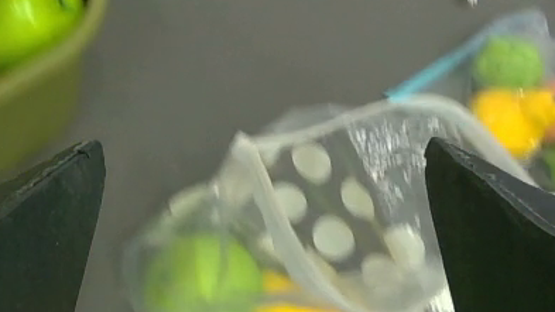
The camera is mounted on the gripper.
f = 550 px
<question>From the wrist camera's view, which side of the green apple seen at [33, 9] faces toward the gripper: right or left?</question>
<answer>right</answer>
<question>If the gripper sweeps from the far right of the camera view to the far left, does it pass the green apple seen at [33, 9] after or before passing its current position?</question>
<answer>after</answer>
